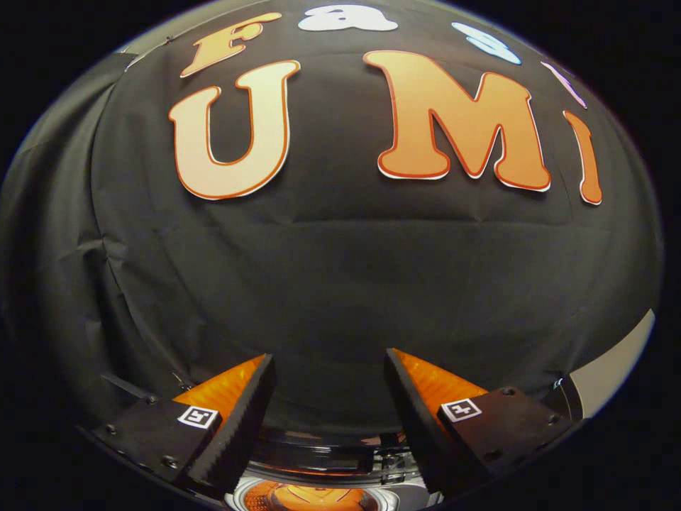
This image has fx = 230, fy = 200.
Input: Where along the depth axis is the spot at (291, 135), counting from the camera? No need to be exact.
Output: Roughly 35 cm.
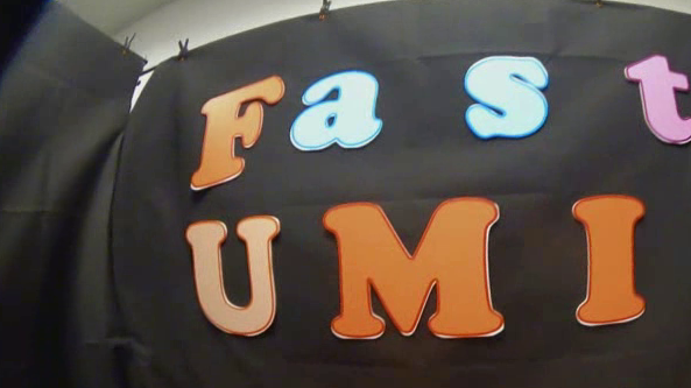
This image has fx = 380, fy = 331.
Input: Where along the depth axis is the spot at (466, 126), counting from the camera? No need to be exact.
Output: Roughly 88 cm.
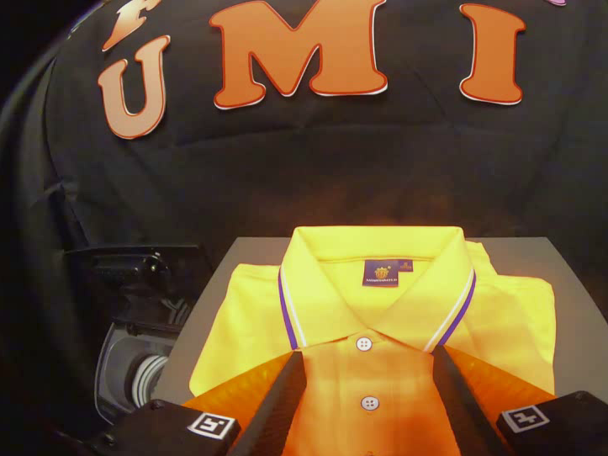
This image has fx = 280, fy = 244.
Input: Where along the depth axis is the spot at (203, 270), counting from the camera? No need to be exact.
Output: Roughly 41 cm.
